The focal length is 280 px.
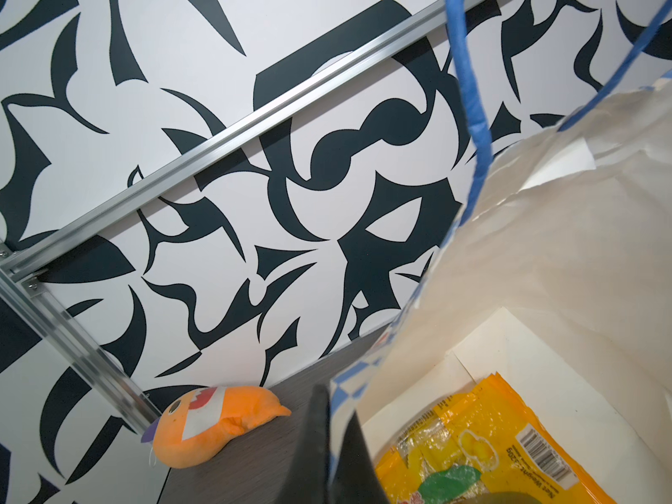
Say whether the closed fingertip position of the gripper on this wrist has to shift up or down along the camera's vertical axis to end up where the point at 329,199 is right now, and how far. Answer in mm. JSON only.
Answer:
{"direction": "up", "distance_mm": 136}

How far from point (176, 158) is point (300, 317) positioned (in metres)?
0.340

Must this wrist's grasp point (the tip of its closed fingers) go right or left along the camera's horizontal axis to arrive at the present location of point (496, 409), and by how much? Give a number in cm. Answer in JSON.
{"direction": "right", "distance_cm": 15.8}

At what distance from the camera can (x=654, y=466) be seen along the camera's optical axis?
0.252 m

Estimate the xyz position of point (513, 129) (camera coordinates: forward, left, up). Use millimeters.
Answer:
(517, -325, 211)

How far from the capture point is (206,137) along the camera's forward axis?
1.428 feet

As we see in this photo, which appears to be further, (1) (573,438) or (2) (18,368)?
(2) (18,368)

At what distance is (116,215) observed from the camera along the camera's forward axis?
0.421m

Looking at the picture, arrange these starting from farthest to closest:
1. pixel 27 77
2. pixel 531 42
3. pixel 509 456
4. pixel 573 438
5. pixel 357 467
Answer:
pixel 531 42 > pixel 27 77 > pixel 573 438 > pixel 509 456 > pixel 357 467

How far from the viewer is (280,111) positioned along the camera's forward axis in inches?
16.43

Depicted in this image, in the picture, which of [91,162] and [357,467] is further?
[91,162]

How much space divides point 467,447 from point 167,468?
0.593 meters

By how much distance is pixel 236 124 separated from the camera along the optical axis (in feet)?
1.359

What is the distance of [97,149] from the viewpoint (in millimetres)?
414

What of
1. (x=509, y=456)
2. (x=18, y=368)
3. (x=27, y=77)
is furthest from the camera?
(x=18, y=368)

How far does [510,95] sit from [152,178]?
61.5 cm

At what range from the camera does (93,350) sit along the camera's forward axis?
0.500 meters

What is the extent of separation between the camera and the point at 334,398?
0.085 m

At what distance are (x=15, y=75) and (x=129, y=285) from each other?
0.317 meters

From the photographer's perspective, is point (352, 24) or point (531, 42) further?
point (531, 42)

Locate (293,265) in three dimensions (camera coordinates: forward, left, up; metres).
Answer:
(0.527, 0.079, -0.023)

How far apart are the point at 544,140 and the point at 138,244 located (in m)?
0.550

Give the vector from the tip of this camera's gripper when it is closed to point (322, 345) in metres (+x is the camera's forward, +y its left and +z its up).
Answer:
(0.487, 0.025, -0.132)

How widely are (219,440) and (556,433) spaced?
445 millimetres

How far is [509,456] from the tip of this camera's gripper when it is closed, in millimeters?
256

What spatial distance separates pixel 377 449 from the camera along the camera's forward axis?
0.298m

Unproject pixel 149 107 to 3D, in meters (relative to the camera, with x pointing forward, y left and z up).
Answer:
(0.408, 0.283, 0.205)
